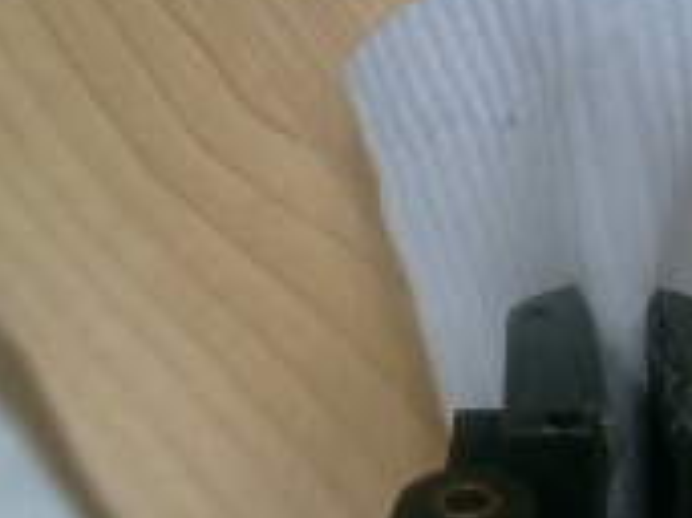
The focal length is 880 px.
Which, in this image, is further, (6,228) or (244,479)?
(6,228)

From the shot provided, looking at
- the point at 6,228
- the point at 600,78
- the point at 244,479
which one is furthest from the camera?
the point at 6,228

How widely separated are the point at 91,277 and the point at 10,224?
16 mm

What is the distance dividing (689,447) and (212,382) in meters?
0.080

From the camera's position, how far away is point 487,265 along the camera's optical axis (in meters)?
0.116

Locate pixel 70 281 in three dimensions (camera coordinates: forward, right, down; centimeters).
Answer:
(14.5, -4.1, 0.4)

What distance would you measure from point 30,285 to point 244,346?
0.034 m

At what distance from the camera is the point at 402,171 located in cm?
12.3

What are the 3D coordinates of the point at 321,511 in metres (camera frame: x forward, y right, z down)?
(0.126, -0.003, 0.036)

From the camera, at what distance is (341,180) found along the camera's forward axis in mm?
145

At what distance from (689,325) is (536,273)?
27mm

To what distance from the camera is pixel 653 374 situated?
0.088 meters

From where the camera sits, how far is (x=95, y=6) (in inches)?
6.43

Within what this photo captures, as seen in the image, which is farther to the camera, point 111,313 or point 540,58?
point 111,313

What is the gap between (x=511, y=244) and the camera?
115 millimetres

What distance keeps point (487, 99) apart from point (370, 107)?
1.8cm

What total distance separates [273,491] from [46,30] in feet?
0.288

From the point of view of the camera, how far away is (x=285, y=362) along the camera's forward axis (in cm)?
13.5

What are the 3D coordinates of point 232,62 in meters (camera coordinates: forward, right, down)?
(0.156, -0.018, -0.032)

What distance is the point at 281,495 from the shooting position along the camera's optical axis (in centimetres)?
12.8

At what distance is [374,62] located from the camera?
4.94 inches

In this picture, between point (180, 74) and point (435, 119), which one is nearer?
point (435, 119)

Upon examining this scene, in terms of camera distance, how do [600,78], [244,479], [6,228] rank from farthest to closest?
[6,228] > [244,479] > [600,78]
